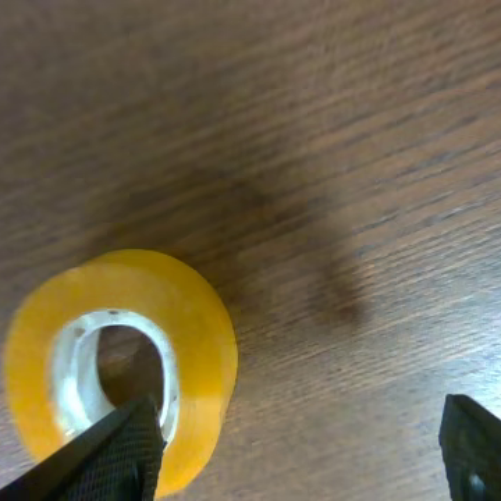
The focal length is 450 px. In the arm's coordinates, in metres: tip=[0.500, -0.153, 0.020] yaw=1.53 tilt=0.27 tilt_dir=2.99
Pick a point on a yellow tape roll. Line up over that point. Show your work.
Yellow tape roll: pixel (135, 285)
Spot straight below the gripper: (300, 362)
Offset right in the picture ≈ -0.036 m
Offset up in the picture ≈ 0.026 m
Picture right, in the arm's axes = (cos(yaw), sin(yaw)) = (cos(1.53), sin(1.53)) = (0.041, 0.999)
Picture up, in the arm's axes = (-sin(yaw), cos(yaw)) = (-0.999, 0.041)
Move = offset right × picture right + offset up × picture up = -0.036 × (0.041, 0.999) + 0.026 × (-0.999, 0.041) = (-0.027, -0.035) m
Goal = tip + move = (0.500, -0.153) + (-0.027, -0.035) = (0.473, -0.188) m
Distance to move = √((-0.027)² + (-0.035)²) = 0.044 m
Already lined up (within 0.02 m)? 0.044 ≥ 0.02, so no
